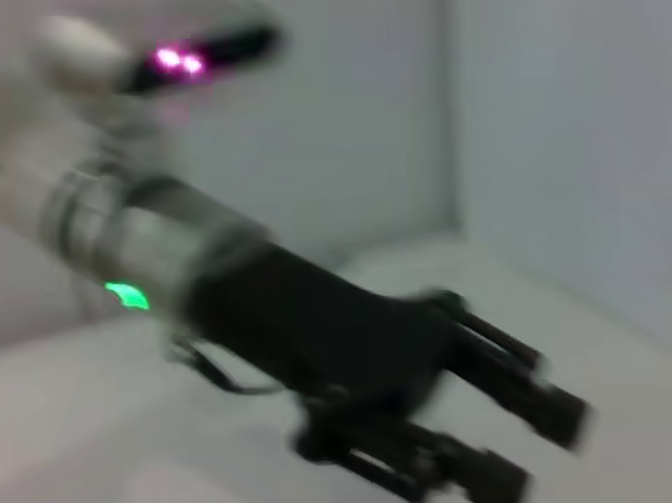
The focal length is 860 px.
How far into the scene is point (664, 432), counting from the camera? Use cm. 48.4 cm
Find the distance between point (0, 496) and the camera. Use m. 0.484 m
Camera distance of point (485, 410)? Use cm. 51.3 cm
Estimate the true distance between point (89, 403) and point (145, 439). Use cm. 6.1 cm
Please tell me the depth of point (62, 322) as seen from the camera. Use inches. 27.4 in
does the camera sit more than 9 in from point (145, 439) Yep
